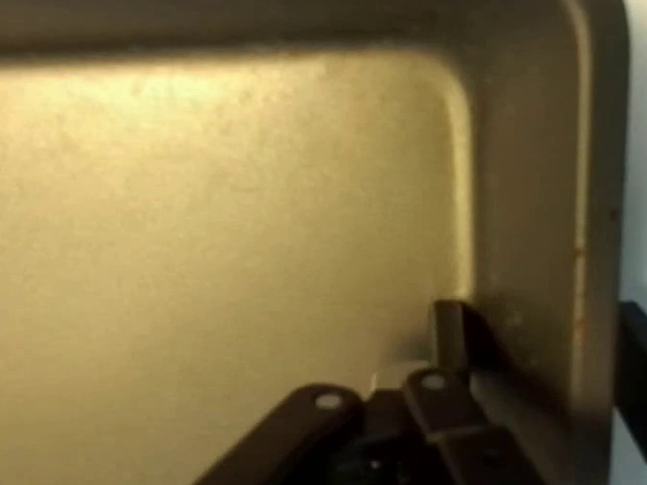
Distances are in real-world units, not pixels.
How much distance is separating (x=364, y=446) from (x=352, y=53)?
95 millimetres

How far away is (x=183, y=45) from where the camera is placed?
169mm

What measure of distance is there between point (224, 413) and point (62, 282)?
0.054 m

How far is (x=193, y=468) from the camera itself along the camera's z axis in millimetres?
199

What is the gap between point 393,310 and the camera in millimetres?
188

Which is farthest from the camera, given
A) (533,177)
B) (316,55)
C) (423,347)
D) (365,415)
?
(423,347)

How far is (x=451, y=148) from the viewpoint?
0.175 meters

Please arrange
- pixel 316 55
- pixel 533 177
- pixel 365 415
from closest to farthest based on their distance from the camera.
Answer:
pixel 365 415, pixel 533 177, pixel 316 55

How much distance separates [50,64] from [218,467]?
4.35 inches

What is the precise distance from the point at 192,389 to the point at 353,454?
9.0 centimetres

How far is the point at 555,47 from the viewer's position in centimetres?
13.1

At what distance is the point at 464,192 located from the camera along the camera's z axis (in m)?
0.178

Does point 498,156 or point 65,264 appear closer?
point 498,156

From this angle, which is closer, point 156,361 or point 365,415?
point 365,415

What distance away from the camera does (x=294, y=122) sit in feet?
0.574

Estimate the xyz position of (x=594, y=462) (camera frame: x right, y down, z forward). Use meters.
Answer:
(0.058, 0.047, 0.144)

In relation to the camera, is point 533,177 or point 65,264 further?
point 65,264

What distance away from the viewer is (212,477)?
0.101m

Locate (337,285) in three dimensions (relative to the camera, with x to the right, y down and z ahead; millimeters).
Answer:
(4, 11, 186)

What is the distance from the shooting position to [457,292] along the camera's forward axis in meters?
0.187

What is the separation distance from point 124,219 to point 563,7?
0.116 metres

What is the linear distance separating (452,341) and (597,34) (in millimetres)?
65

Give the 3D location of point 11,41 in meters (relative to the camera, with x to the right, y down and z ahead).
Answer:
(-0.067, -0.044, 0.164)
